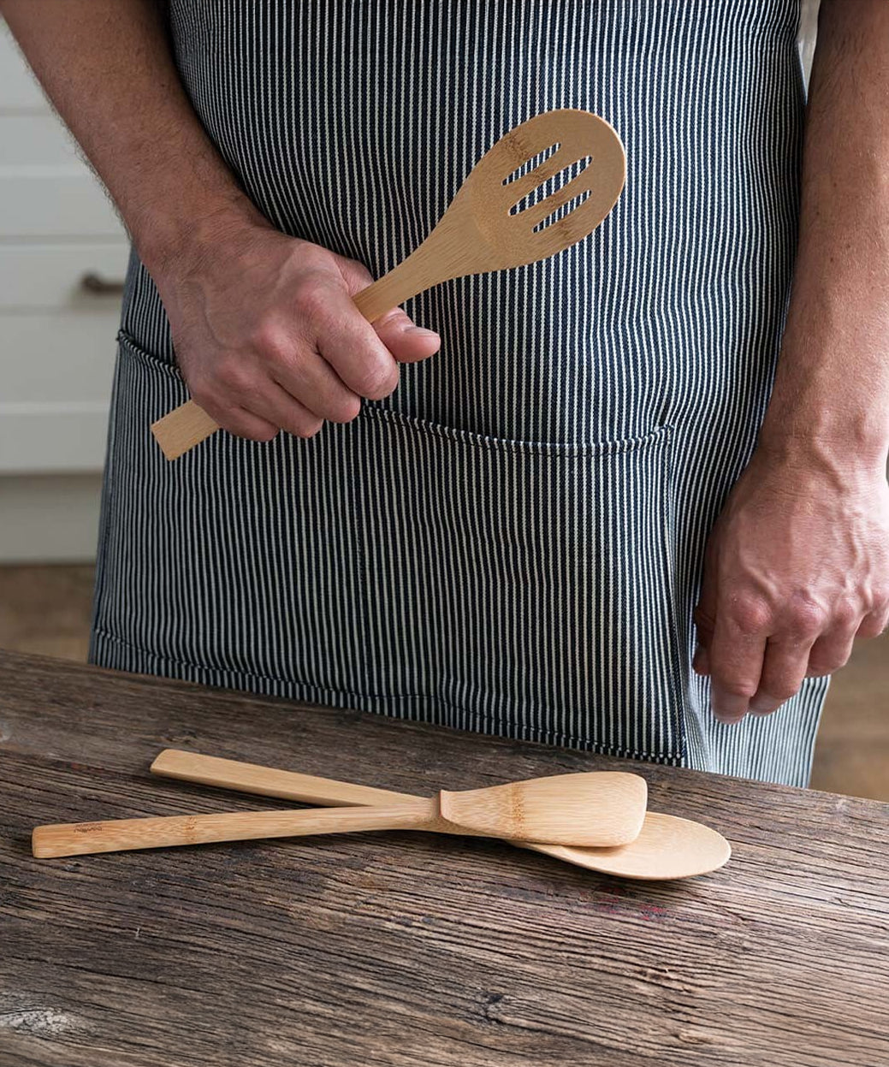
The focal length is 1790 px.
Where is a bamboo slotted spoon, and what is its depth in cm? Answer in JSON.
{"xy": [484, 226], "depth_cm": 94.8}
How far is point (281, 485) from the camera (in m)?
1.18
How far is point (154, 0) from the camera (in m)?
1.19
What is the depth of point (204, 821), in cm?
98.0
